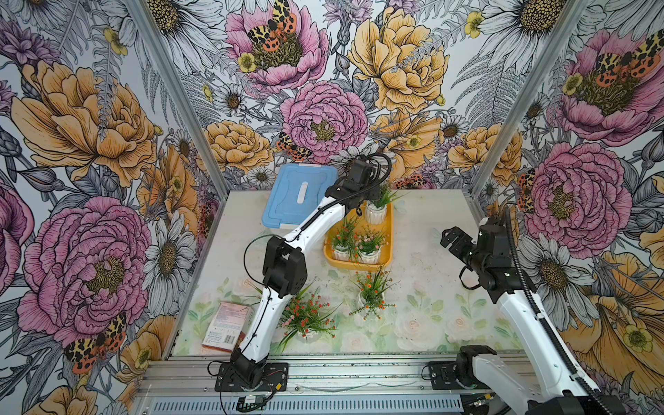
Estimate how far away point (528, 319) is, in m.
0.478
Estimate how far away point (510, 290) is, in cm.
51.9
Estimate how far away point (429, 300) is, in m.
0.907
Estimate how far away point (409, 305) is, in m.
0.899
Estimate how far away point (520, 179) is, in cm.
98.1
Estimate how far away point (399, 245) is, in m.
1.051
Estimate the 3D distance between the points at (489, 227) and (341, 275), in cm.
52.8
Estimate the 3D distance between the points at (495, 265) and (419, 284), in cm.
37.8
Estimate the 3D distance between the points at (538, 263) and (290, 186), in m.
0.915
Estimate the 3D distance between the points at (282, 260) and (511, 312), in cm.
49.4
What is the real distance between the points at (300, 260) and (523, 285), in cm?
43.9
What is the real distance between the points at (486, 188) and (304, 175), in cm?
82.7
